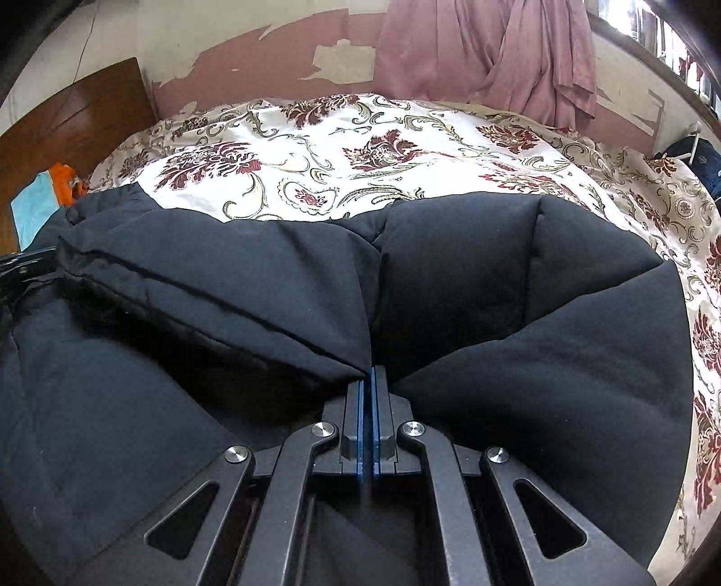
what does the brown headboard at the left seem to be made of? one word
wood
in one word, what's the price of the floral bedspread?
unknown
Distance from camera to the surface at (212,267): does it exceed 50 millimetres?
Yes.
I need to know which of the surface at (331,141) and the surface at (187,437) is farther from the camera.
The surface at (331,141).
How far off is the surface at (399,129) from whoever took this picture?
445 millimetres.
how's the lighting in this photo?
daylight, brightest near the window
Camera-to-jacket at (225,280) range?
105 millimetres.
